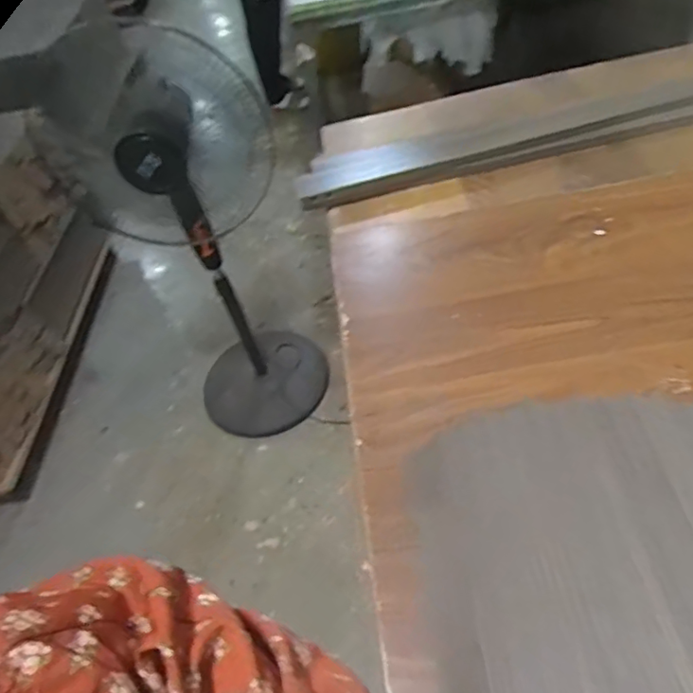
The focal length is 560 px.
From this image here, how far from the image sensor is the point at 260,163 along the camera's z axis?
1054 millimetres

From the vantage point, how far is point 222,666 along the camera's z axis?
271mm

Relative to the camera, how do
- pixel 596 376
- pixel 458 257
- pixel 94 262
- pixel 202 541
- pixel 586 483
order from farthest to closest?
pixel 94 262 → pixel 202 541 → pixel 458 257 → pixel 596 376 → pixel 586 483

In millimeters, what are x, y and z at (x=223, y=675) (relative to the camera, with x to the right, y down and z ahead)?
(-60, 160, 270)

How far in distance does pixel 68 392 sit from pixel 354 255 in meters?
1.35

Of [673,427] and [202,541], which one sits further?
[202,541]

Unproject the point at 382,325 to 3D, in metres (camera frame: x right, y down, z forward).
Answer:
(0.037, -0.022, 0.583)

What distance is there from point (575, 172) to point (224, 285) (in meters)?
0.88

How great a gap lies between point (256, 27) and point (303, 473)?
6.870ft

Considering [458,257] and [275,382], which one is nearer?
[458,257]

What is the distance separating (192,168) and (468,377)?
0.85m

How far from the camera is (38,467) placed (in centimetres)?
160.8

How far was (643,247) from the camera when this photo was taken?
1.977 ft

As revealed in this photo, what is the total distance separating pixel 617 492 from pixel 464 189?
1.521ft

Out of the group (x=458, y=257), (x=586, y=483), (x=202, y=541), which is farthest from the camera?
(x=202, y=541)

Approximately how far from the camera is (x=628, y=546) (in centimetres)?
36.6

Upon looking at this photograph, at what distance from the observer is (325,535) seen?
1.38 meters

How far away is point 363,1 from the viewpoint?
1.51m

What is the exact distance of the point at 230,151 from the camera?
1.22 m

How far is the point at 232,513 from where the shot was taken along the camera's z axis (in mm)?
1406

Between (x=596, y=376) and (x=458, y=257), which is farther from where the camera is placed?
(x=458, y=257)

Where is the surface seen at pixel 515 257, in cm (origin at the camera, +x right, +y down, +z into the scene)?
(18.8, -9.8, 61.9)

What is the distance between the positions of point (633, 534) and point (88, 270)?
6.586ft
